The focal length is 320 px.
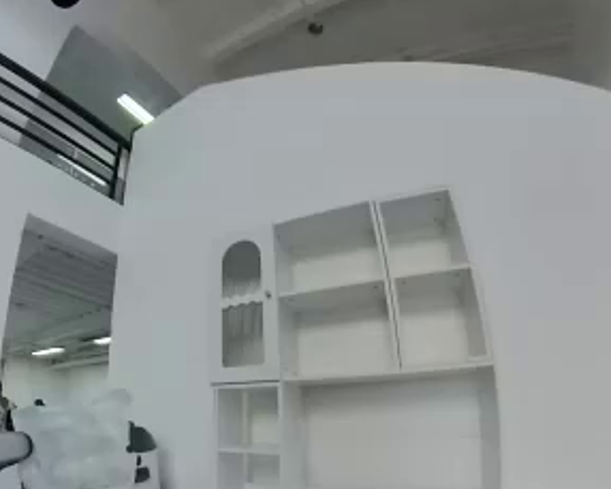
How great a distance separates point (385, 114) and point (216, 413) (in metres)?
1.69

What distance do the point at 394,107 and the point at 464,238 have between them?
37.82 inches

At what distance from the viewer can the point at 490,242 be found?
1.31 m

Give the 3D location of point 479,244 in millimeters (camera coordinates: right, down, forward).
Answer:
(702, -26, 1323)

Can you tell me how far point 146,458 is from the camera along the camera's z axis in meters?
1.14

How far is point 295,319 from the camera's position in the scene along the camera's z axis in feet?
4.51

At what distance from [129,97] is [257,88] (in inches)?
120.33

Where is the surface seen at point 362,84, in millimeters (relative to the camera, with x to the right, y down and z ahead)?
(351, -941, 1967)

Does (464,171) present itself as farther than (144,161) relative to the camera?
No

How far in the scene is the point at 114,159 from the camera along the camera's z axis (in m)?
2.70

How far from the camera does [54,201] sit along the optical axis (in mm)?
1830

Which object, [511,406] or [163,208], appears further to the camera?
[163,208]

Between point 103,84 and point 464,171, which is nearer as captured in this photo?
point 464,171

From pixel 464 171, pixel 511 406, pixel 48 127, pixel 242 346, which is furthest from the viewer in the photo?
pixel 48 127

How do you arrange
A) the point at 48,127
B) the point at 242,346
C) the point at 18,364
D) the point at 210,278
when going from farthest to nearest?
the point at 18,364 > the point at 48,127 > the point at 210,278 > the point at 242,346

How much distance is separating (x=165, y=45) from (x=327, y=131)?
3431 millimetres

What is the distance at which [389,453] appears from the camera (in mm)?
1080

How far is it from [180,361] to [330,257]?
95.7 centimetres

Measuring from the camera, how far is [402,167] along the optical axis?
5.269ft

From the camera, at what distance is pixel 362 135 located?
1779 mm

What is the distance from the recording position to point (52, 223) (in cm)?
176.8

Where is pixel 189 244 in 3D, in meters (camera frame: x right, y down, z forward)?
(-0.699, -0.021, 1.911)

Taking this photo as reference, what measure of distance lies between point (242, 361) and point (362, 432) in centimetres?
56.1
